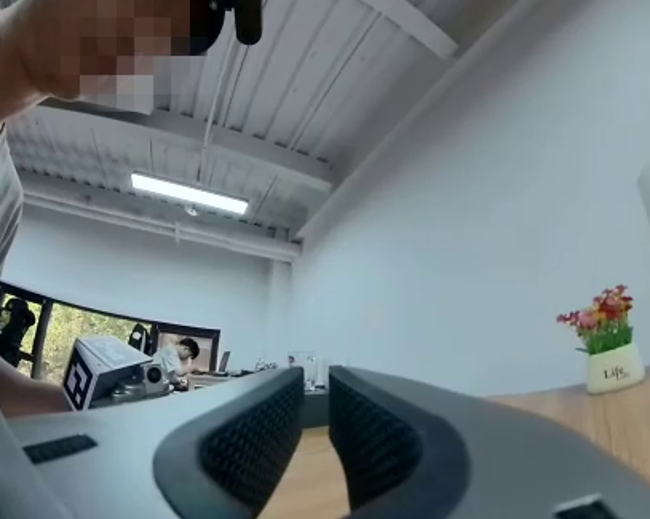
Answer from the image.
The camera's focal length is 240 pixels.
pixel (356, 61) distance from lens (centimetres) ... 157.3
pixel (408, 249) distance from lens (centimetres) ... 164.9
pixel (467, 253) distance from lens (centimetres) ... 125.2
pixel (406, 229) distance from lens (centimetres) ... 169.2
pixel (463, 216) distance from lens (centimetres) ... 128.9
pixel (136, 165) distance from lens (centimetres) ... 238.9
